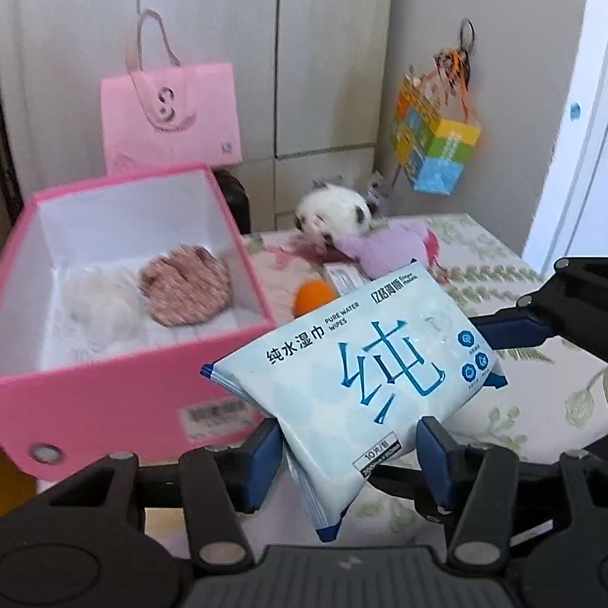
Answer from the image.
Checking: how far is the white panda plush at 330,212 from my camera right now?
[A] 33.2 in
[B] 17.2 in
B
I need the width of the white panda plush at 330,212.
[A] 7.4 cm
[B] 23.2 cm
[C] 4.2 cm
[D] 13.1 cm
A
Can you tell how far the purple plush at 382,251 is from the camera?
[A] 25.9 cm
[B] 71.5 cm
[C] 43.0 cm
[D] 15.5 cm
C
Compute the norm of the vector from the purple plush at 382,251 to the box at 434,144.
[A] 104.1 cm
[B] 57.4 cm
B
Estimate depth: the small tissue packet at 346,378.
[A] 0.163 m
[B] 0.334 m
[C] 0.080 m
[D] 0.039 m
A
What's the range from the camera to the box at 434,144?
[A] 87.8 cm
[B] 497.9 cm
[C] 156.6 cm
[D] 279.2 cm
A
